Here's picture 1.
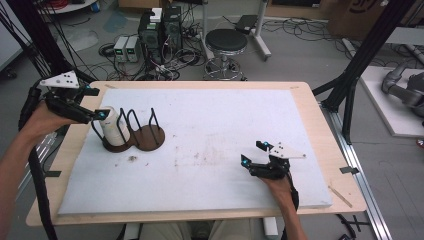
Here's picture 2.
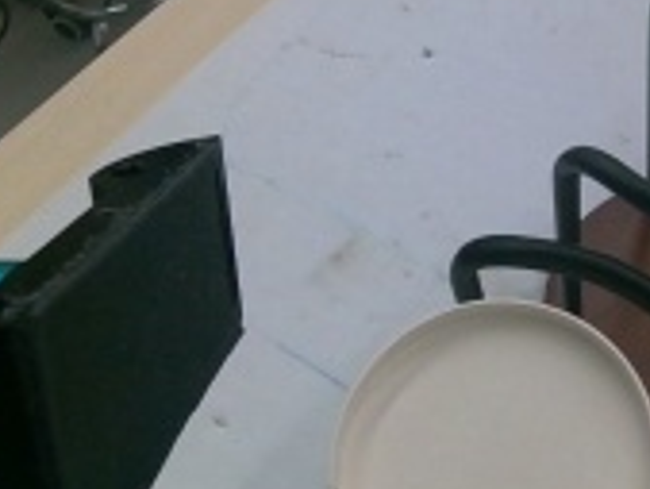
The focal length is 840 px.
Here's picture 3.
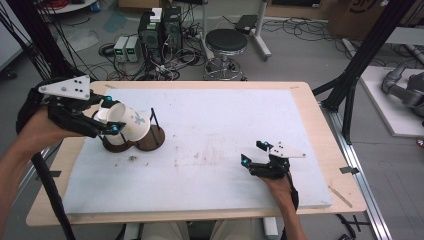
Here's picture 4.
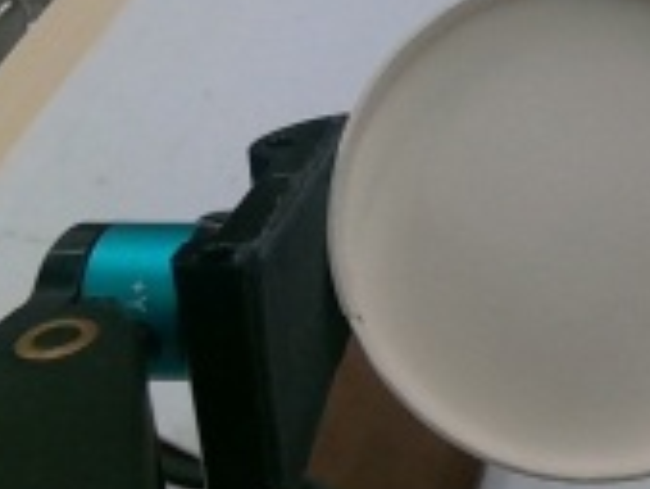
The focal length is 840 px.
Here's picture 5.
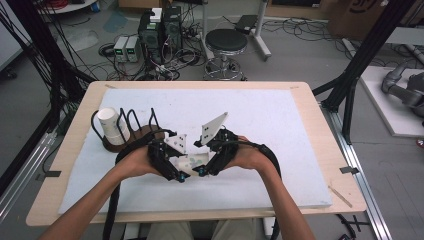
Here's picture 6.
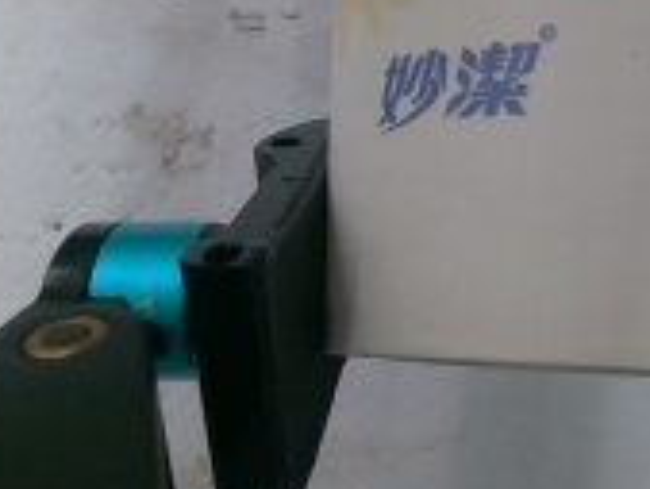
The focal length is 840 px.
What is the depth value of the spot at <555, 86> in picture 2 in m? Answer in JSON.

{"answer_m": 0.345}

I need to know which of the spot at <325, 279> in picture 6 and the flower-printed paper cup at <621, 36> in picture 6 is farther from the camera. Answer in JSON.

{"answer": "spot at <325, 279> in picture 6"}

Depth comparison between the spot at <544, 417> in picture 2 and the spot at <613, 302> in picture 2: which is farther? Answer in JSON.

{"answer": "spot at <613, 302> in picture 2"}

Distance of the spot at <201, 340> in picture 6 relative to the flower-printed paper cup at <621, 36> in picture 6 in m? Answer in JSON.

{"answer_m": 0.039}

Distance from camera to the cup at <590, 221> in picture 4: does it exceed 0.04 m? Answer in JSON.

{"answer": true}

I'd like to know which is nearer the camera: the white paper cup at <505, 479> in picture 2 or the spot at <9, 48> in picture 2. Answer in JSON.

{"answer": "white paper cup at <505, 479> in picture 2"}

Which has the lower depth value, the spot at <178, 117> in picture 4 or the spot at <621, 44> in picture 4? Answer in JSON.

{"answer": "spot at <621, 44> in picture 4"}

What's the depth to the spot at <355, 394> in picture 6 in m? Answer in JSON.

{"answer_m": 0.174}

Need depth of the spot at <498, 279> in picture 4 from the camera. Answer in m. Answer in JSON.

{"answer_m": 0.087}

